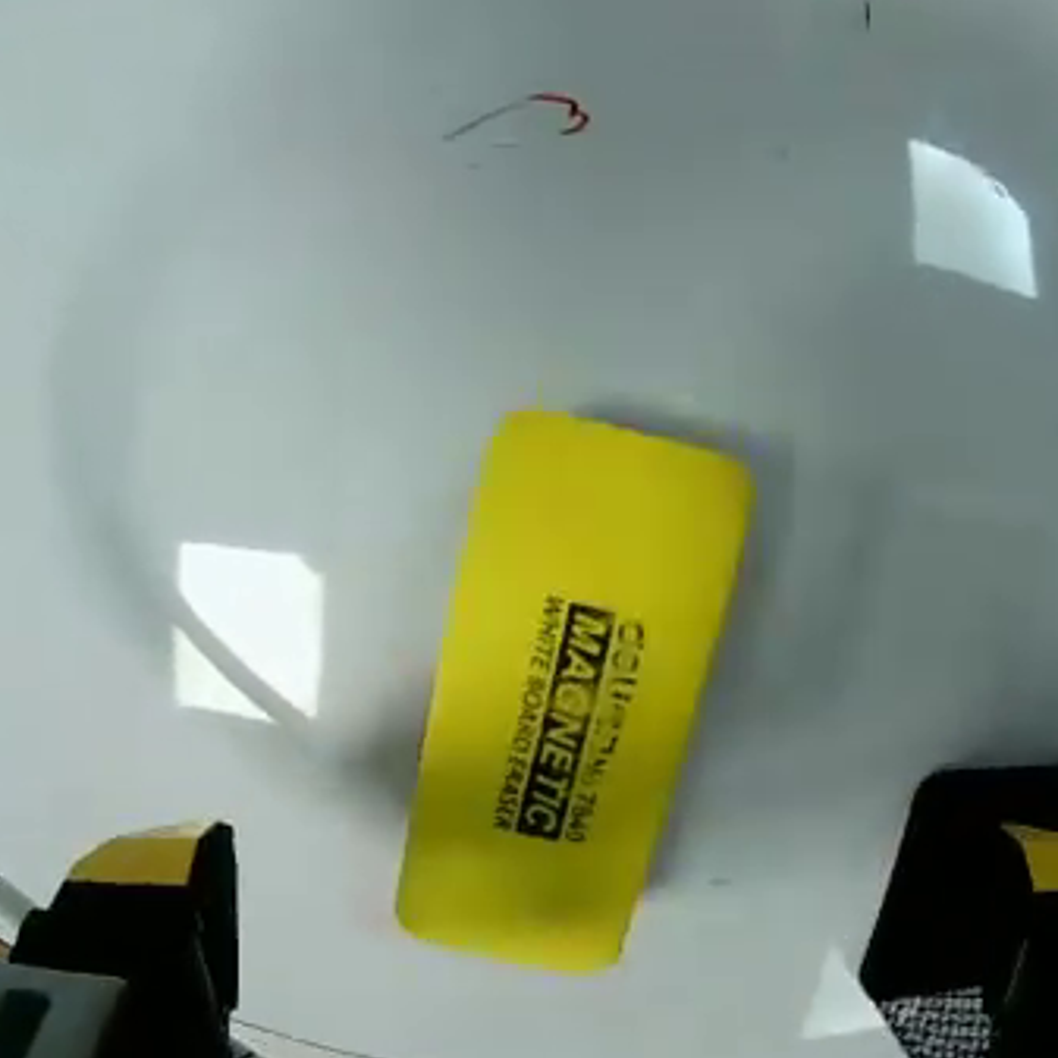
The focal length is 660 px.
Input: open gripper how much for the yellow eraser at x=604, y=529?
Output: About 4.7cm.
